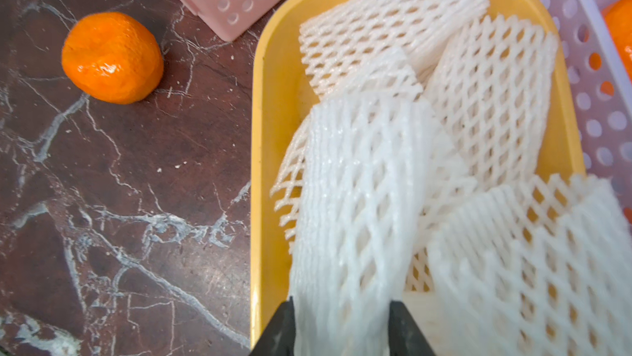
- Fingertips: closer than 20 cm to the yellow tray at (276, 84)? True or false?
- true
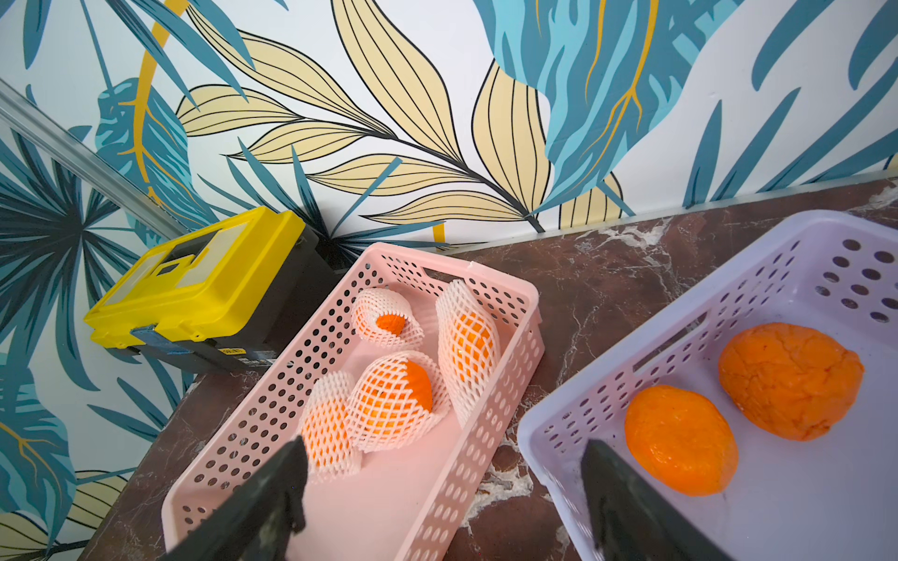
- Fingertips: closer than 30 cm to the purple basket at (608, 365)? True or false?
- true
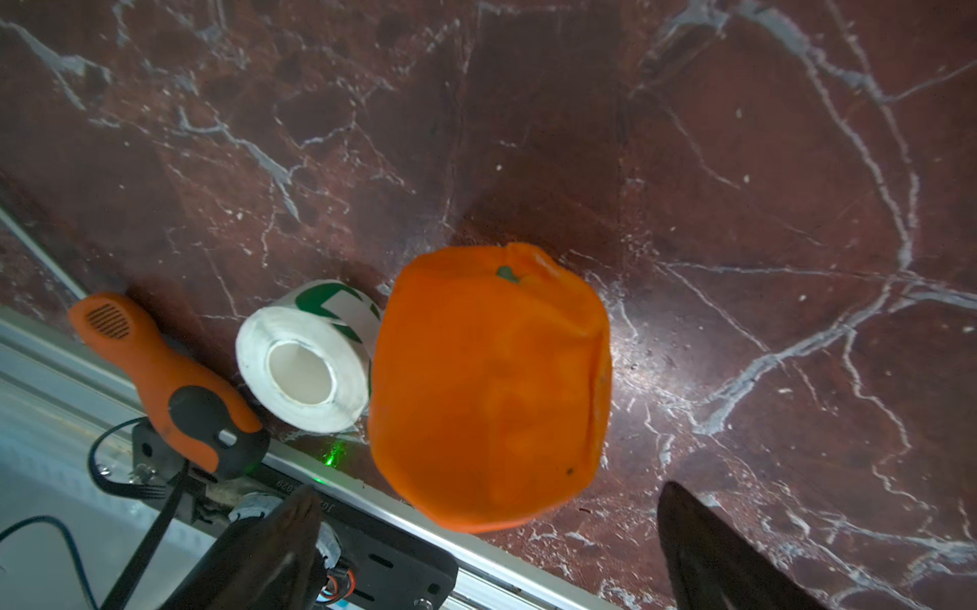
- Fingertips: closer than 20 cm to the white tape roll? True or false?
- true
